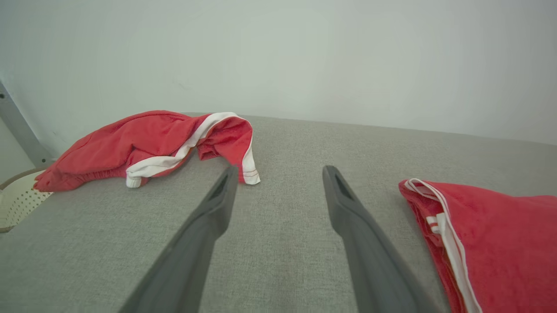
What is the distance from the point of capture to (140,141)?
0.259 meters

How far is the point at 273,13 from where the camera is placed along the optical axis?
17.70 inches

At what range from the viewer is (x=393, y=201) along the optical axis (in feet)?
0.805

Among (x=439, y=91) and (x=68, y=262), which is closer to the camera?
(x=68, y=262)

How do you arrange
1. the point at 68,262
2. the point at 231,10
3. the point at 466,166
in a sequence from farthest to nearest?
the point at 231,10 > the point at 466,166 > the point at 68,262

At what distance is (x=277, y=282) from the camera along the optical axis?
0.175 m

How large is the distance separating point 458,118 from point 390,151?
39.7 centimetres

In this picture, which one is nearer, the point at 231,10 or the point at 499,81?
the point at 231,10

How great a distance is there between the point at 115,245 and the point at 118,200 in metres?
0.065

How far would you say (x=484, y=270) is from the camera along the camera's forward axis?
168 mm

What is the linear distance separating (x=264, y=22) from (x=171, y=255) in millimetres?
525

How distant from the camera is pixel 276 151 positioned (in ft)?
1.044

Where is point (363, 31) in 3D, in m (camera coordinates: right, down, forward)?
(0.191, -0.299, 0.460)

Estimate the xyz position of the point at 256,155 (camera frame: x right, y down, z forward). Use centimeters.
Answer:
(-3.1, -1.5, 30.8)

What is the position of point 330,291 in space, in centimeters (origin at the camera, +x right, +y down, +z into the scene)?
(4.4, 10.4, 17.1)

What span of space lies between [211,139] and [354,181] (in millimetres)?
196

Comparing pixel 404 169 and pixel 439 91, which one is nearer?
pixel 404 169

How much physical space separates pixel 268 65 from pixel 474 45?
48.2 cm

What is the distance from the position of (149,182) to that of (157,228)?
7.6 cm

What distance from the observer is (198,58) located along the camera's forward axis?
0.503 metres

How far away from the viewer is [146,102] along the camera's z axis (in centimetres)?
56.6

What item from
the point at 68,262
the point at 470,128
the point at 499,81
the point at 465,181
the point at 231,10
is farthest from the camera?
the point at 470,128

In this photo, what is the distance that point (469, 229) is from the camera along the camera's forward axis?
0.187 metres
